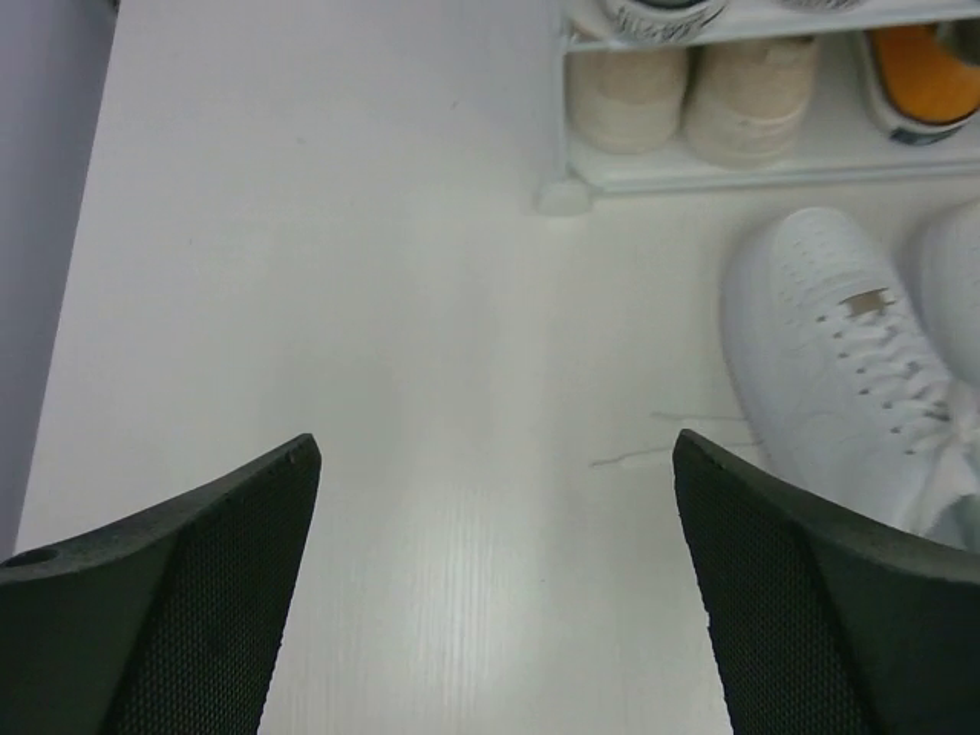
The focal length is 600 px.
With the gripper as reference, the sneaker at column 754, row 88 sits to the right.
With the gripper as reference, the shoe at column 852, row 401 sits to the right.
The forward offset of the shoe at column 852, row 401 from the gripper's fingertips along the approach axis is 109mm.
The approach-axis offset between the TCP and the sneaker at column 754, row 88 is 293mm.
